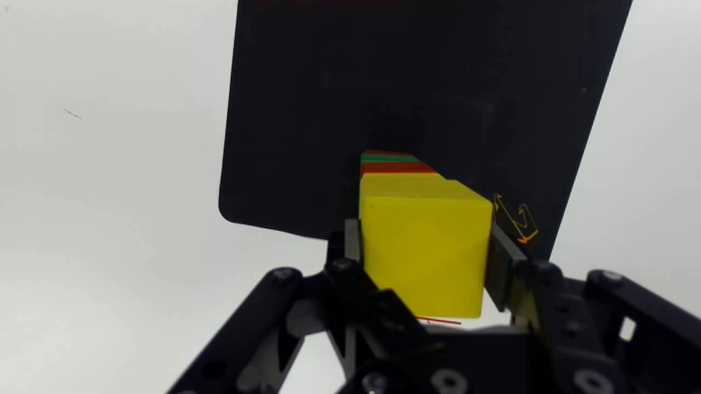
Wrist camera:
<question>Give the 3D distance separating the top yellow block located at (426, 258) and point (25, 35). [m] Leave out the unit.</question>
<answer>0.465</answer>
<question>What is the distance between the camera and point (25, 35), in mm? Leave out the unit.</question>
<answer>399</answer>
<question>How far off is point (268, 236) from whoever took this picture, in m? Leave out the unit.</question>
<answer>0.437</answer>
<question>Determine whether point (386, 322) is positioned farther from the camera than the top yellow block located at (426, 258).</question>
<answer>no</answer>
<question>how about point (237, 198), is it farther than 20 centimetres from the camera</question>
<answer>yes</answer>
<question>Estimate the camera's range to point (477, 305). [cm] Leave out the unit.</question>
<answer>16.4</answer>
